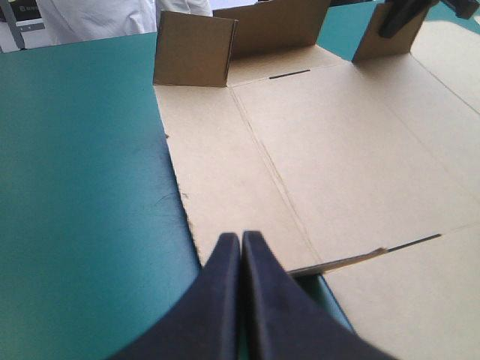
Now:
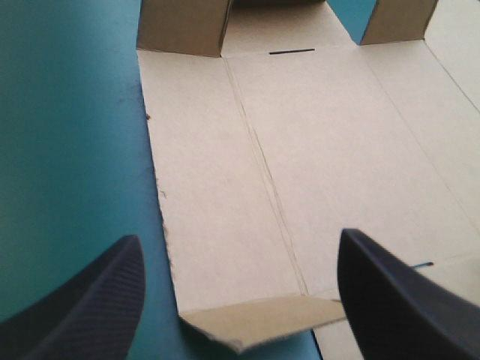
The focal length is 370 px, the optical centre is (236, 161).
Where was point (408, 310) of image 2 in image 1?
on the gripper
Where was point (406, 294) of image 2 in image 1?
on the gripper
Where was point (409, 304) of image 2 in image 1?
on the gripper
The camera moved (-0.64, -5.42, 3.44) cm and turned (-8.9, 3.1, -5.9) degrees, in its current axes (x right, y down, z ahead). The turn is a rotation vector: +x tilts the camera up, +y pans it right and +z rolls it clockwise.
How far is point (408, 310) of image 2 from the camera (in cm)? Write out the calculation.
Match in image 1: it moves with the camera, so can't triangulate
Depth ≈ 7.5 cm
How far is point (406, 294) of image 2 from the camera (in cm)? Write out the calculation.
Match in image 1: it moves with the camera, so can't triangulate
Depth ≈ 7.9 cm
